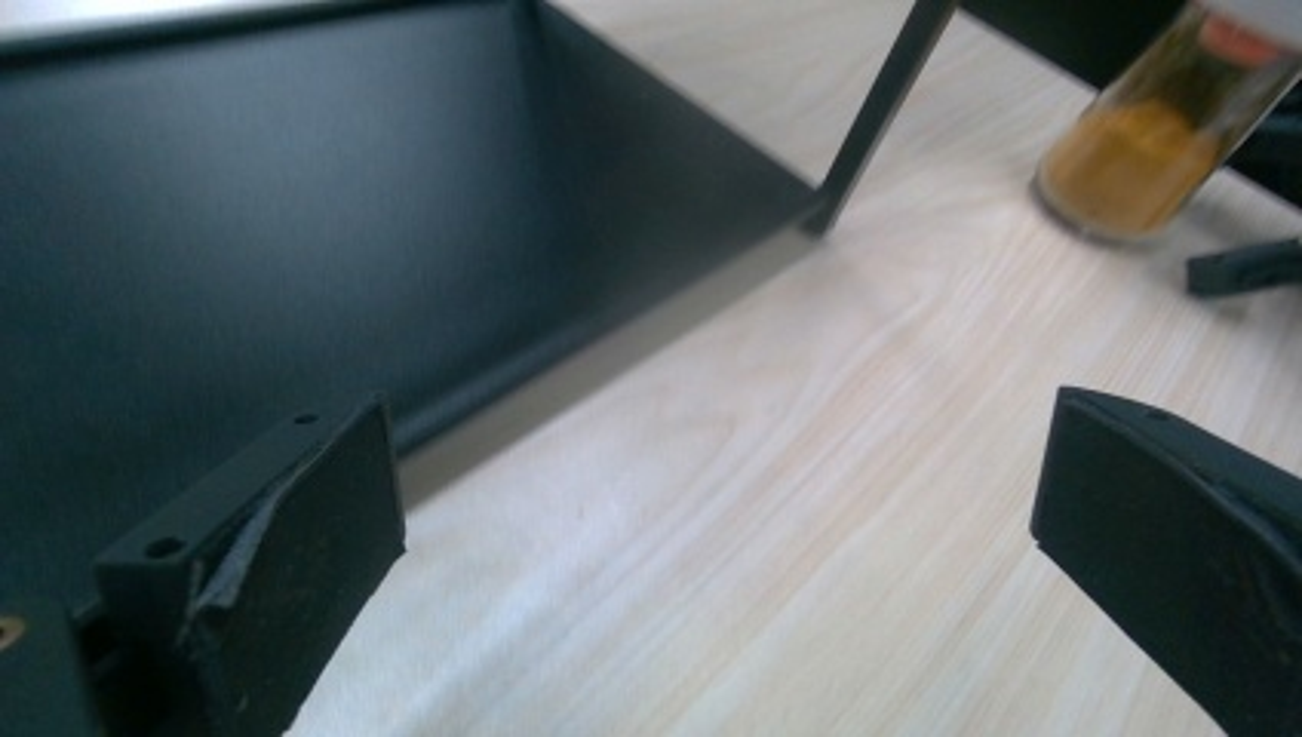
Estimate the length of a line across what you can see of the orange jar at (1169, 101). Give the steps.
Actual size ≈ 5.2 cm
Opposite edges: (1131, 65), (1227, 155)
Size in the image = √((1227 − 1131)² + (155 − 65)²) = 132 px
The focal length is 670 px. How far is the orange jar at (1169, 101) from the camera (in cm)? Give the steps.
Depth = focal length × actual size / size in the image = 670 × 5.2 / 132 = 26.4 cm
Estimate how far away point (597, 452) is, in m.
0.180
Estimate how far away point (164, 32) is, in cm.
23.1
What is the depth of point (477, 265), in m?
0.199
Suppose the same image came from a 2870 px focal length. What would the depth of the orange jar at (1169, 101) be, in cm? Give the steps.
Depth = focal length × actual size / size in the image = 2870 × 5.2 / 132 = 113.1 cm
